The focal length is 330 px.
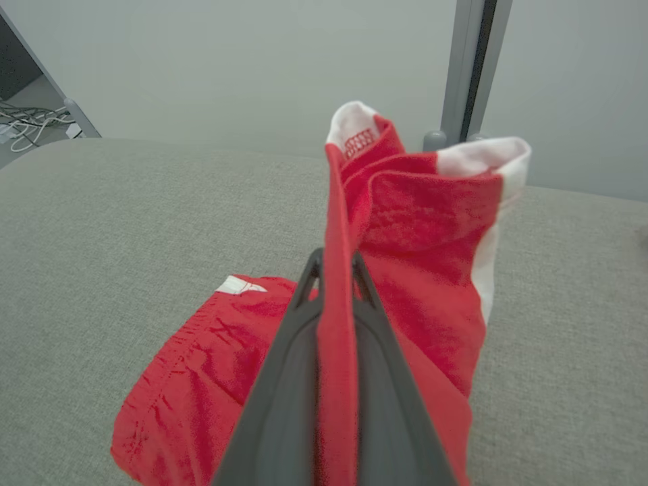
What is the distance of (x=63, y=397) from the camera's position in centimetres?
22.5

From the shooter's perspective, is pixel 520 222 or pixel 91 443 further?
pixel 520 222

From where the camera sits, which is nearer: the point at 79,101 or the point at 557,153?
the point at 557,153

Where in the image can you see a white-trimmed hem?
(482, 158)

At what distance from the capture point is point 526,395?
185 mm

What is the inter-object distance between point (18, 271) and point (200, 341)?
0.258m

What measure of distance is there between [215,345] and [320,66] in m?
0.516

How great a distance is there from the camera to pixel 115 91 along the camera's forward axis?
2.697 ft

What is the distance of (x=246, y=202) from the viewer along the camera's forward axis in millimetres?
336

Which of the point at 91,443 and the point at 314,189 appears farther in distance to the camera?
the point at 314,189

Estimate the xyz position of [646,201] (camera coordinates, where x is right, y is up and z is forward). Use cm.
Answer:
(53.8, 6.9, 50.9)

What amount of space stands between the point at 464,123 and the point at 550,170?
0.168 meters

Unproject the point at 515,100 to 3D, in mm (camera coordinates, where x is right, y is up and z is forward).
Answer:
(290, 217, 481)

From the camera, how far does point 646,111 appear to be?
0.421 meters

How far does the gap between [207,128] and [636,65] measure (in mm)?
783

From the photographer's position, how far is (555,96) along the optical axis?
456 mm

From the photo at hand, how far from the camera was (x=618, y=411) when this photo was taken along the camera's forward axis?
172 millimetres

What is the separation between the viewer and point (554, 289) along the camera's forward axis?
226 mm
